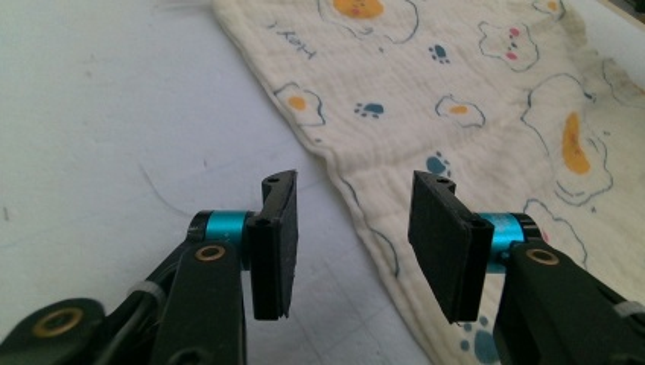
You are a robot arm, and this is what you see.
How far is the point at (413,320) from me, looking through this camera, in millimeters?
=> 120mm
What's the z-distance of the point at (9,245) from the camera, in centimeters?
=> 10.4cm
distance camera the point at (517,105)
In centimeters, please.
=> 21.1cm
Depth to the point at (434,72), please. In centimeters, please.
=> 21.0cm
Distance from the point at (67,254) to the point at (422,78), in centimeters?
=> 19.5cm
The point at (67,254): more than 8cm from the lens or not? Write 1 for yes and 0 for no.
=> 1
